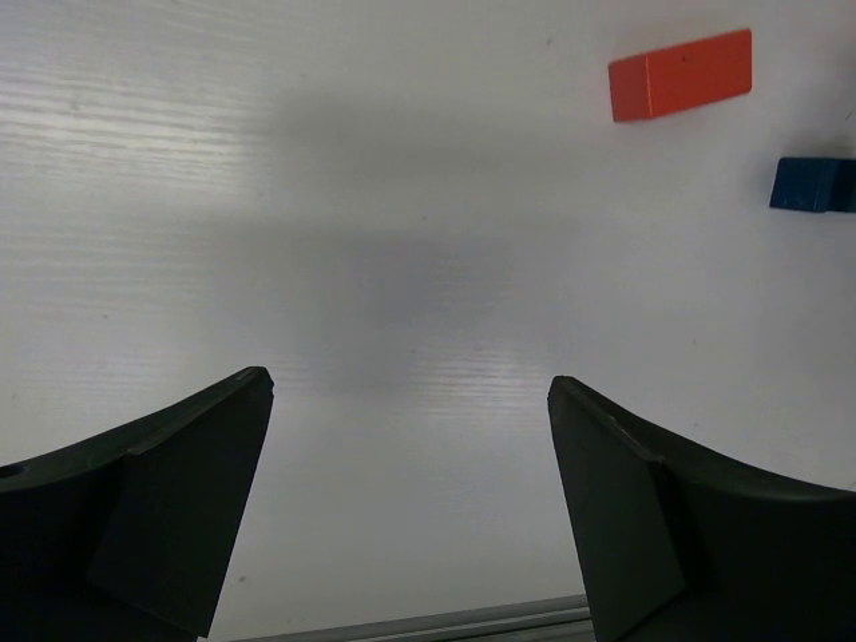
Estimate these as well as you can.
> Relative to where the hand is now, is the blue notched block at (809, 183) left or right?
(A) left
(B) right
(B)
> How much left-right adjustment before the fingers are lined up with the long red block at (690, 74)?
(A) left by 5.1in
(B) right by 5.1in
(B)
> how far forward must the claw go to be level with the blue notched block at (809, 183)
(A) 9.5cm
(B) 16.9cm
(B)
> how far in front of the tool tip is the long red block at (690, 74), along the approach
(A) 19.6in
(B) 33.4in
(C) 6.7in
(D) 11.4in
(C)
